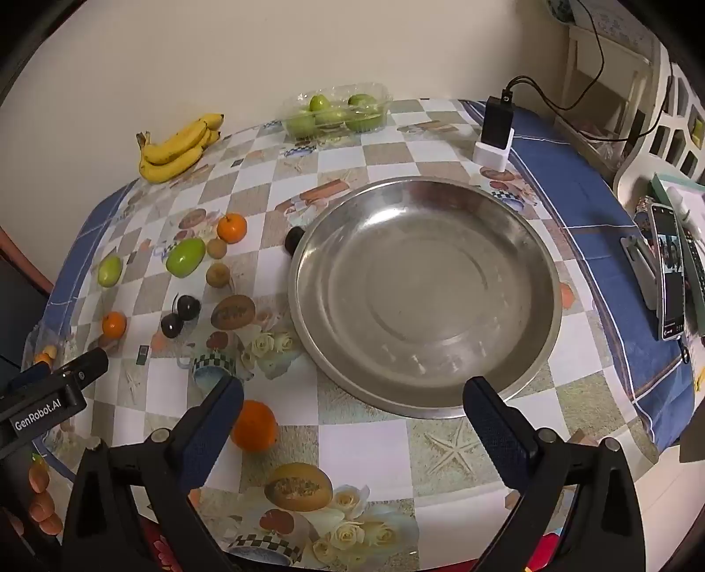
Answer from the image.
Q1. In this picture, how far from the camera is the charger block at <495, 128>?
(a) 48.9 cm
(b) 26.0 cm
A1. b

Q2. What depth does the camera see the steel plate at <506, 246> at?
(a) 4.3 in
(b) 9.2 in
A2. b

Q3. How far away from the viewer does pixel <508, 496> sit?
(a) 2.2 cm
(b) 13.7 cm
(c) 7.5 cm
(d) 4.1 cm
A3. b

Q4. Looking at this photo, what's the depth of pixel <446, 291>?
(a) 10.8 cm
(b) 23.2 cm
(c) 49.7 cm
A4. b

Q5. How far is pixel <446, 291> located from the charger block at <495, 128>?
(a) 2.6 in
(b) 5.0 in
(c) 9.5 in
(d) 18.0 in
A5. c

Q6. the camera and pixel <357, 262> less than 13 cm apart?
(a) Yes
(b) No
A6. b

